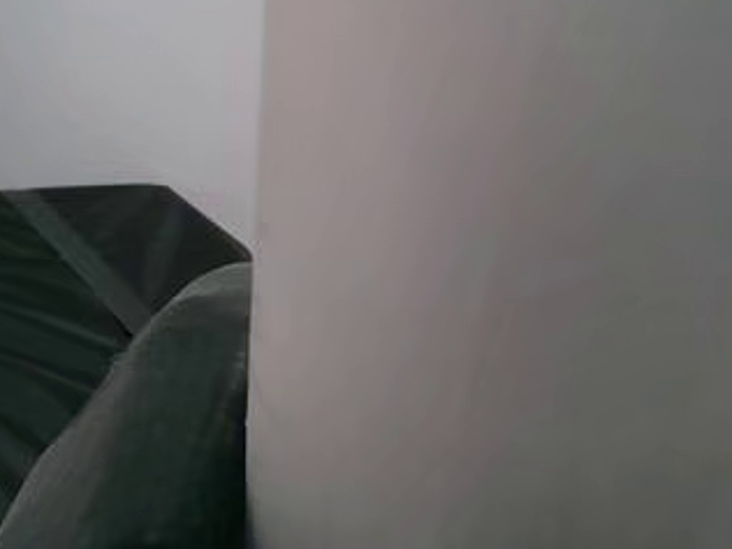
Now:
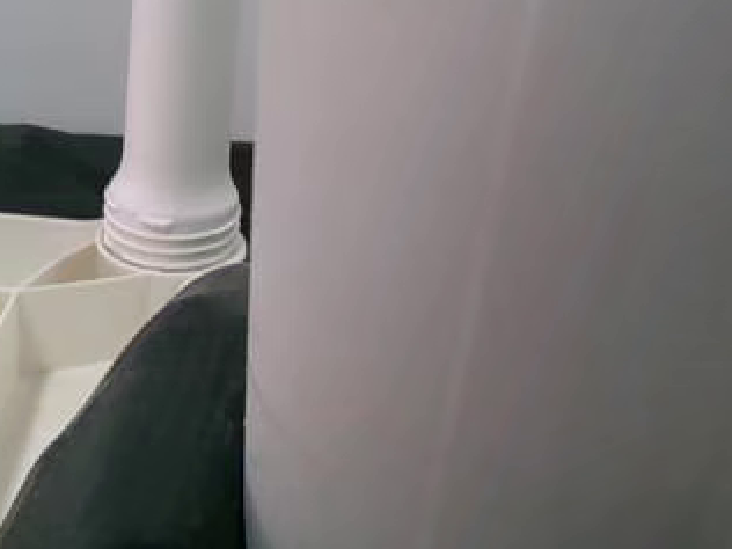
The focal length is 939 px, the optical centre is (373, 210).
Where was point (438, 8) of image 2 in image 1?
out of view
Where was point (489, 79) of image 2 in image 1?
out of view
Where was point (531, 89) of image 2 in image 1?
out of view
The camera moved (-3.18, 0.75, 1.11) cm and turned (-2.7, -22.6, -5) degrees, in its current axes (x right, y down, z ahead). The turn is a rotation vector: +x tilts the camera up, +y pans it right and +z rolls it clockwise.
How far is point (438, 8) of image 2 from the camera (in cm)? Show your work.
Same point in image 1: out of view, so can't triangulate
Estimated depth ~ 5.2 cm
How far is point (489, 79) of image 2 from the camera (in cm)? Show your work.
Same point in image 1: out of view, so can't triangulate
Estimated depth ~ 5.3 cm
